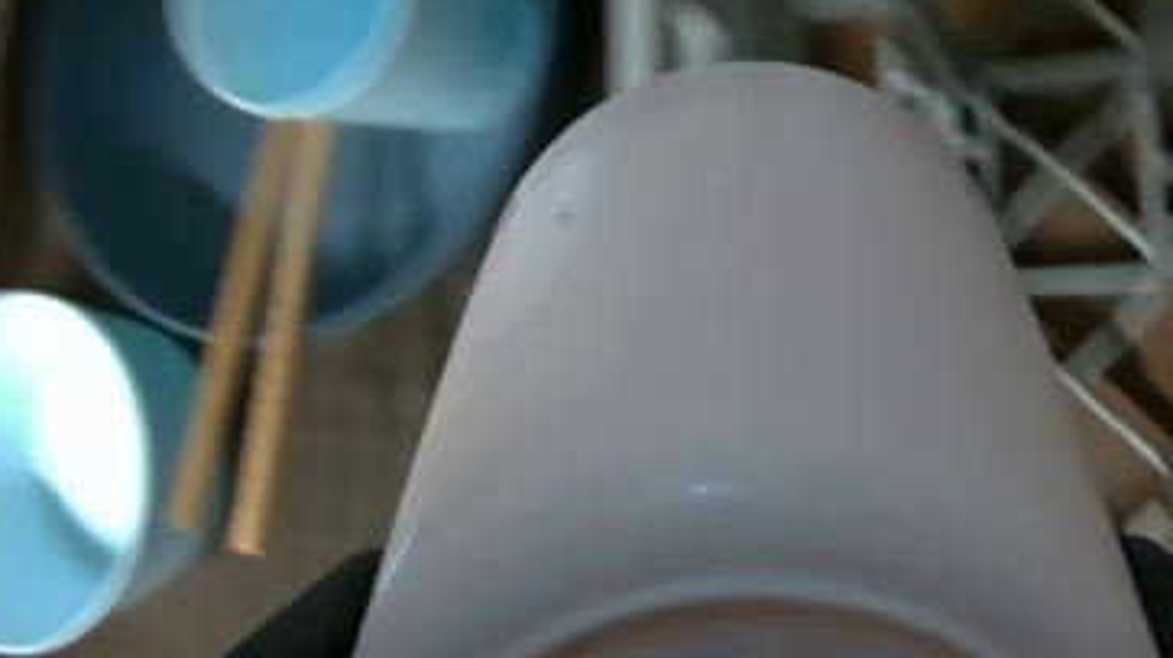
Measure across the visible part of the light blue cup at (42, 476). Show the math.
Actual span ~ 12.1 cm
Edges: (32, 294), (52, 650)
Span in pixels = sqrt((52 - 32)**2 + (650 - 294)**2) = 357 px
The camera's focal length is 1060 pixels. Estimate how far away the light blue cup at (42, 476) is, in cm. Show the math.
Distance = focal length * actual span / span in pixels = 1060 * 12.1 / 357 = 35.9 cm
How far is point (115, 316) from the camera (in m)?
0.364
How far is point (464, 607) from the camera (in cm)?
6.7
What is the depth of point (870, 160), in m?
0.099
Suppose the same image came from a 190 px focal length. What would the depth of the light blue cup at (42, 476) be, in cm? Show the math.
Distance = focal length * actual span / span in pixels = 190 * 12.1 / 357 = 6.4 cm
